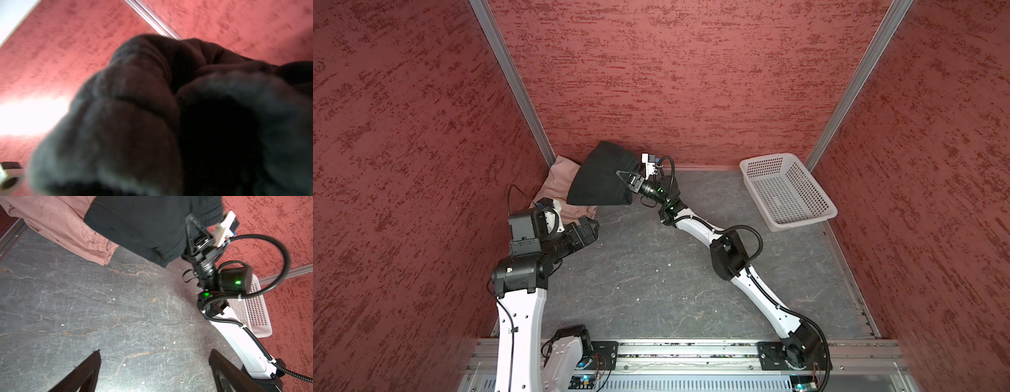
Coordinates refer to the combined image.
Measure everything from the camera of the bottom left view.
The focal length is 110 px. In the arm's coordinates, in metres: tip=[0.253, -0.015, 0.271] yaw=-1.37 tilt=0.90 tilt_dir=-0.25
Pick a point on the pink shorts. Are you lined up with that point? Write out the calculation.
Pink shorts: pixel (59, 218)
Going straight down, the gripper lands at: (108, 340)
Error right in the image ~ -0.159 m
Error up in the image ~ 0.276 m
Image right, in the arm's axes = (cos(yaw), sin(yaw)) = (cos(-1.37), sin(-1.37)) = (0.199, -0.980)
Image up, in the arm's axes = (-sin(yaw), cos(yaw)) = (0.980, 0.199)
Move = error right * image right + error up * image up = -0.159 * (0.199, -0.980) + 0.276 * (0.980, 0.199) = (0.239, 0.211) m
New position = tip + move = (0.253, -0.015) + (0.239, 0.211) = (0.492, 0.196) m
Length of the move = sqrt(0.239**2 + 0.211**2) = 0.319 m
Lined up (within 0.02 m)? 0.319 >= 0.02, so no
